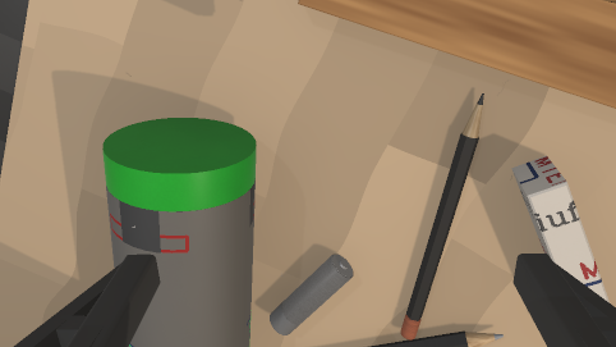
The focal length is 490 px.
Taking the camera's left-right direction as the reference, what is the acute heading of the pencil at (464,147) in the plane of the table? ~81 deg
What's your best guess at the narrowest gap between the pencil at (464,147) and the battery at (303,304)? ~1.2 in
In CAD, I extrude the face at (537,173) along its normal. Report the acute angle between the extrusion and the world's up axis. ~90 deg
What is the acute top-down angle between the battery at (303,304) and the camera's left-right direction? ~51 deg
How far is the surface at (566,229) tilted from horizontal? ~0 deg
